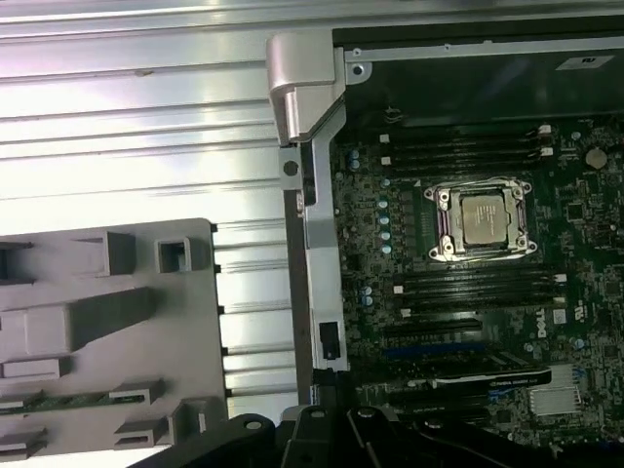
Question: I'm wondering how far point (543, 50) is from point (196, 250).
[A] 292 millimetres
[B] 426 millimetres
[C] 622 millimetres
Answer: [A]

Question: From the camera's point of view, is point (478, 65) more than 100 millimetres away?
[A] Yes
[B] No
Answer: [A]

Question: What depth would a depth sensor at the camera report for point (196, 250)?
[A] 161 millimetres
[B] 74 millimetres
[C] 34 millimetres
[D] 347 millimetres
Answer: [D]

